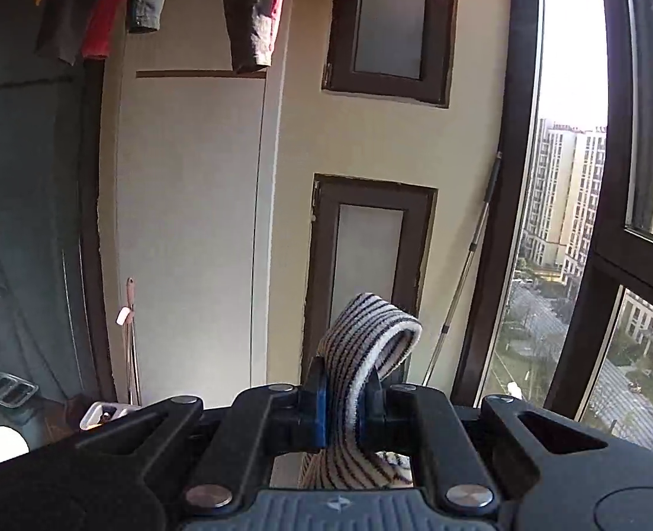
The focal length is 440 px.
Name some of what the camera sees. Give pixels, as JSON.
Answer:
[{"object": "cuff", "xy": [371, 334]}]

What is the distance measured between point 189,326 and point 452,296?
1.047 meters

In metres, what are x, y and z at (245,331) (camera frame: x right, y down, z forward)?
(-0.321, 0.259, 1.718)

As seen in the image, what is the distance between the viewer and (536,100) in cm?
135.8

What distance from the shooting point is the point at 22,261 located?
4.800 ft

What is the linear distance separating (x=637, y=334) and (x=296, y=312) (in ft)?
4.045

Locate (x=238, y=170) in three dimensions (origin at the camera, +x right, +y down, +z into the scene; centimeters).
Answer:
(-31.2, -33.6, 152.9)

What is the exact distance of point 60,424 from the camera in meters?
1.564

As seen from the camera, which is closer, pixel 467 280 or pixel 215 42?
pixel 215 42

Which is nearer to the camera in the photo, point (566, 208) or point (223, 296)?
point (566, 208)

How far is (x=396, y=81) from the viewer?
145.5 cm

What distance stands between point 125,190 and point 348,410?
5.481 feet

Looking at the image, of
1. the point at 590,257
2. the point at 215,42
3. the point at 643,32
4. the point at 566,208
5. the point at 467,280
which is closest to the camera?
the point at 643,32

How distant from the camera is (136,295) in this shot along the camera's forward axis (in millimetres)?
1672

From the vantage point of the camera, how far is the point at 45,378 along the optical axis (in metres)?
1.570

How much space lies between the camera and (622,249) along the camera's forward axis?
30.29 inches

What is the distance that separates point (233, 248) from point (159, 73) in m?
0.713

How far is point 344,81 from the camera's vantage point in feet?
4.796
